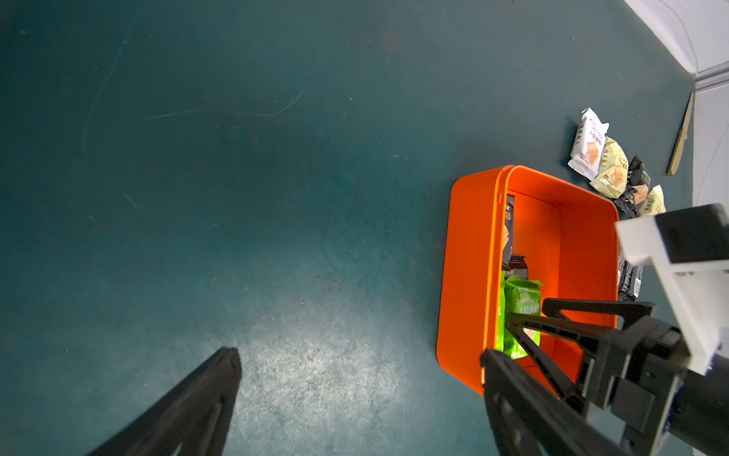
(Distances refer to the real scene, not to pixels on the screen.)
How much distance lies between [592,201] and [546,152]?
2.97 inches

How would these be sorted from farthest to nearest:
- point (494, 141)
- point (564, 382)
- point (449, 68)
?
point (494, 141) > point (449, 68) > point (564, 382)

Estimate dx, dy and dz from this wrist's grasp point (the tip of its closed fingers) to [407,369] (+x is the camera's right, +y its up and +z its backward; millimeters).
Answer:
(40, -71, -129)

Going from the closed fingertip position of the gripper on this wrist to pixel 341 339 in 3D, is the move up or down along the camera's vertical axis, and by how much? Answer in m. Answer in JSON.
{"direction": "down", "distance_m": 0.036}

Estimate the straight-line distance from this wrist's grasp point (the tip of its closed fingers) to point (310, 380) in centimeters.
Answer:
12.0

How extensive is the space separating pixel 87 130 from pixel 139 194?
0.042 metres

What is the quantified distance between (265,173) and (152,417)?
0.483 ft

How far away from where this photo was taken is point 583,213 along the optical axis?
29.1cm

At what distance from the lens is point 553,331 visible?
209 mm

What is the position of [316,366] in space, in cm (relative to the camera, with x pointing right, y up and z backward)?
(-3.4, -10.2, -19.4)

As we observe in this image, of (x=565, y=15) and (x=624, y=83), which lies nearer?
(x=565, y=15)

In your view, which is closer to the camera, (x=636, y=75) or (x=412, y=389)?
(x=412, y=389)

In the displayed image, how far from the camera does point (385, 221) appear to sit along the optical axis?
221mm

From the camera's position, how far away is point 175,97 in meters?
0.164

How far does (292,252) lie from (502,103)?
273mm

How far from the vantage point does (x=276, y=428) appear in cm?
18.1

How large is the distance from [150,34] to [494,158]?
30.4 cm

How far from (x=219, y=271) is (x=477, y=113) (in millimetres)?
276

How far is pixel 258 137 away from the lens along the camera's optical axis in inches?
7.23

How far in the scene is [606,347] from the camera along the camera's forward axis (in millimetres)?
167

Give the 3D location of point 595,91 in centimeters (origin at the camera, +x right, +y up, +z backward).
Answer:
(33.5, 17.6, -36.4)

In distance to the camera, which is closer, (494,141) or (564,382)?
(564,382)

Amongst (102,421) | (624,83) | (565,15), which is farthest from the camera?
(624,83)

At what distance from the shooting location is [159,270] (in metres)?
0.158

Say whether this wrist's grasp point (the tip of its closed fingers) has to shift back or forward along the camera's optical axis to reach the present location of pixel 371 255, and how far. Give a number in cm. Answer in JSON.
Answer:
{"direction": "forward", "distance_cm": 12.0}

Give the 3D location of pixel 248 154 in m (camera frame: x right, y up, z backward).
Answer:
(-0.080, 0.045, -0.181)

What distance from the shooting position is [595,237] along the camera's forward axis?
0.277 metres
